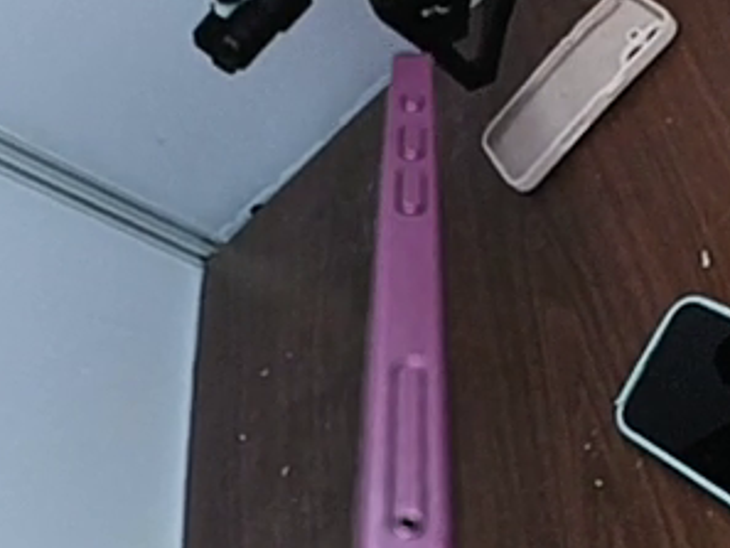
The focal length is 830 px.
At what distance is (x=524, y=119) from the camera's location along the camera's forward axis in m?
0.556

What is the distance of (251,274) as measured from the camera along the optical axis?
809 millimetres

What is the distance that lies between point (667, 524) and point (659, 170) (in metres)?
0.200

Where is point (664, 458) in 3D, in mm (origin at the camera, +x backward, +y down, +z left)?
(-354, 83, -137)

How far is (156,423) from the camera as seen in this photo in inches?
31.43

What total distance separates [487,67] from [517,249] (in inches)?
6.40

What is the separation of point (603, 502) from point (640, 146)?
21.0cm

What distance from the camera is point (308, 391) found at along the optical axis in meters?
0.637

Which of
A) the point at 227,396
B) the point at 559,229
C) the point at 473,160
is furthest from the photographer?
the point at 227,396

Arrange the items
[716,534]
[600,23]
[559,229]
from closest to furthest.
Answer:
[716,534] → [559,229] → [600,23]

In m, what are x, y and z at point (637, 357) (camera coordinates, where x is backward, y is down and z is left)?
(-0.403, 0.041, -0.138)

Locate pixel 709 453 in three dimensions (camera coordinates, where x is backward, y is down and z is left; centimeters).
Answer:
(-33.6, 7.7, -15.1)

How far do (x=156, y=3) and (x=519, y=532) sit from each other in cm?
58.1

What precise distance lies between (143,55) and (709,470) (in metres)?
0.667

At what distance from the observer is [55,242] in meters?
0.842

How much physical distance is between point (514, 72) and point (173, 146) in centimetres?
42.1

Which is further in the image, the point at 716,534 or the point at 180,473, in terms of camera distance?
the point at 180,473

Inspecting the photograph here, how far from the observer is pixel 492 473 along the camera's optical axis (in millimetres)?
449

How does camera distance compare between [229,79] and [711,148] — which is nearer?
[711,148]

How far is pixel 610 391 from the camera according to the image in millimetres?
408

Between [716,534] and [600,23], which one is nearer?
[716,534]

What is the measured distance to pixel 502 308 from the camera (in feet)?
1.642

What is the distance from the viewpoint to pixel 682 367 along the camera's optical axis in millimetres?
367
